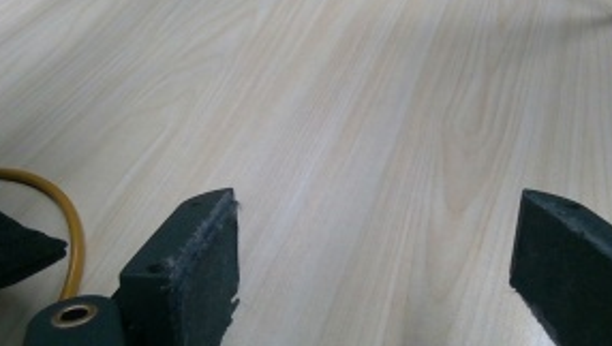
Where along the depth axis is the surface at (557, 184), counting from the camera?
That's 0.202 meters.
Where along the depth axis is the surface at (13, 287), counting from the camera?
That's 0.203 meters.
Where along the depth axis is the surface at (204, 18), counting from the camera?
That's 0.342 meters.
